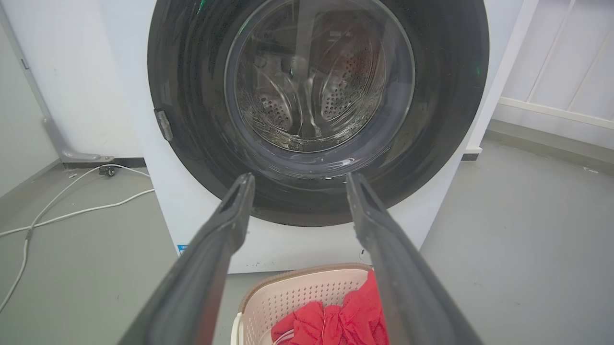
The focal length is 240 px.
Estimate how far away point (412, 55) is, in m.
0.350
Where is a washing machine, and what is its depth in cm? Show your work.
Pixel: (295, 91)
Edges: (139, 136), (468, 136)
Apparent span = 468 - 139 = 329 px
Actual span ≈ 55.0 cm
Distance from the camera = focal length · actual span / apparent span = 240 · 55.0 / 329 = 40.1 cm
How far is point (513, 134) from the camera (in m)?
1.433
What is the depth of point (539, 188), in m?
1.026
